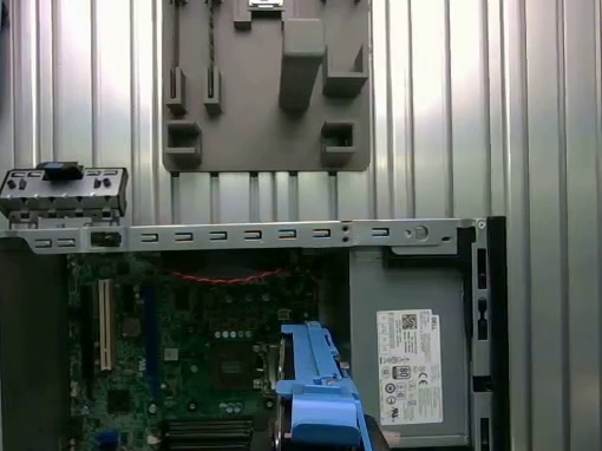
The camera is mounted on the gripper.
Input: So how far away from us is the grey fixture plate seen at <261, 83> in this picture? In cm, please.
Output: Approx. 47.0 centimetres
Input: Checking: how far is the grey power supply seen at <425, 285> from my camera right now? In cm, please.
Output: Approx. 31.6 centimetres
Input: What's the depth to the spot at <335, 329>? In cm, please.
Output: Approx. 38.6 centimetres
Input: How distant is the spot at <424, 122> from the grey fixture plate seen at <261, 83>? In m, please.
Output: Approx. 0.169 metres
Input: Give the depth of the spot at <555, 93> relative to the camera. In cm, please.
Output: Approx. 49.6 centimetres
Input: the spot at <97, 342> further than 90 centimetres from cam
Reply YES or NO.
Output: NO
